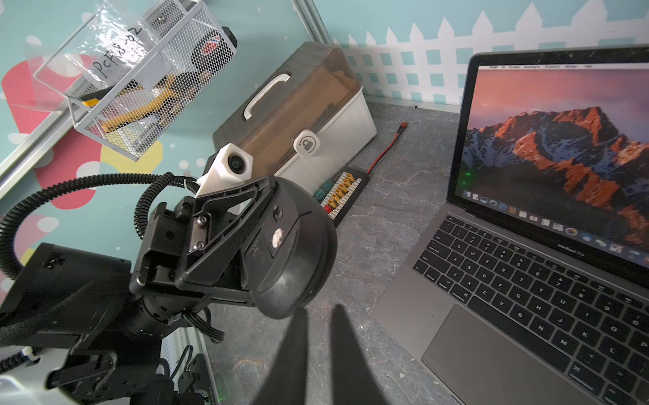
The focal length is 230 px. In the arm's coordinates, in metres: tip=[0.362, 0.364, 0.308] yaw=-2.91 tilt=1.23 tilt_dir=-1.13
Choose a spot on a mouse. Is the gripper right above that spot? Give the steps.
Mouse: at (291, 252)
Spot straight below the gripper: (433, 379)
Error right in the picture ≈ -0.009 m
Error up in the picture ≈ 0.027 m
Picture right, in the arm's axes = (cos(yaw), sin(yaw)) = (cos(-2.91), sin(-2.91)) = (-0.973, -0.230)
Picture up, in the arm's axes = (-sin(yaw), cos(yaw)) = (0.230, -0.973)
Move = error right · picture right + error up · picture up = -0.009 · (-0.973, -0.230) + 0.027 · (0.230, -0.973) = (0.015, -0.024) m
Goal = tip + move = (0.362, 0.364) + (0.015, -0.024) = (0.377, 0.340) m
Length of the move = √(0.015² + (-0.024)²) = 0.028 m
Lined up (within 0.02 m)? 0.028 ≥ 0.02, so no
